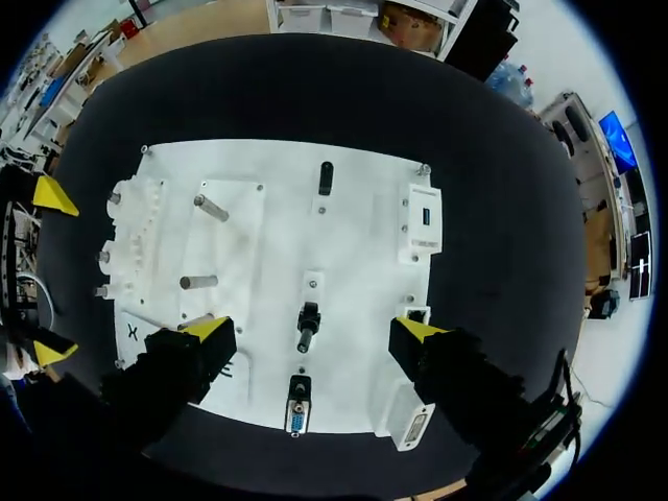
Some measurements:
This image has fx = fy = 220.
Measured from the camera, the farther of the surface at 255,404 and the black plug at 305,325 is the surface at 255,404.
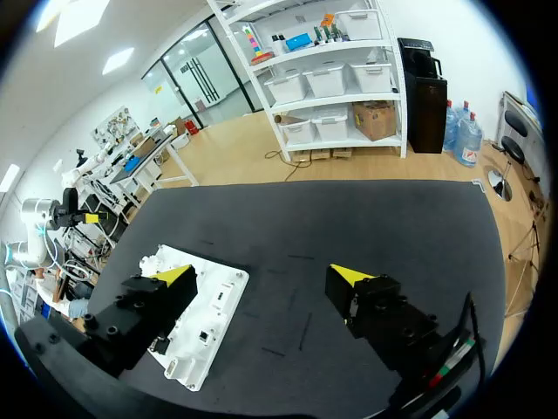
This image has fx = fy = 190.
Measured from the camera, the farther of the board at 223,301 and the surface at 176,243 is the surface at 176,243.
